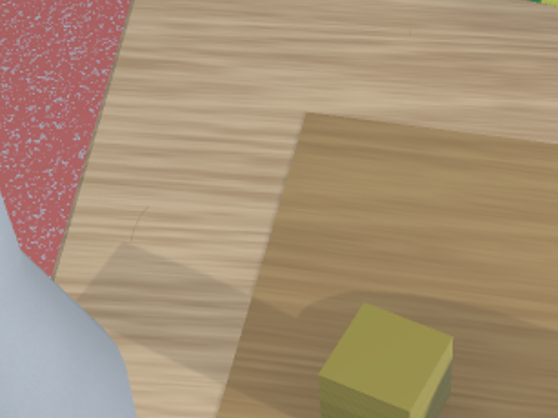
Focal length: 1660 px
Query: Compute the depth of the surface at (506, 271) in camera coordinates. Give it in cm. Number only.
Result: 52.9
Query: Estimate the camera's range to the cube seen at (386, 384). Give it in cm. Number only.
Result: 46.9
Query: Between the surface at (259, 395) and the cube seen at (386, 384), how far is it (cm)? Number only.
Result: 5.1
Query: Which is more close to camera, the surface at (259, 395) or the surface at (91, 371)?
Result: surface at (91, 371)
Query: How far into the scene is the surface at (506, 278), counting from the camera (cm)? Number only.
Result: 52.7
Query: Find which of the surface at (211, 366) and the surface at (157, 82) lies farther from the camera.
Result: surface at (157, 82)
Query: Give an estimate of the distance between the surface at (200, 269) and the surface at (506, 271). Give it in cm. Number only.
Result: 9.8
Query: What's the range from the camera to the surface at (200, 269) (cm)? Number only.
Result: 53.8
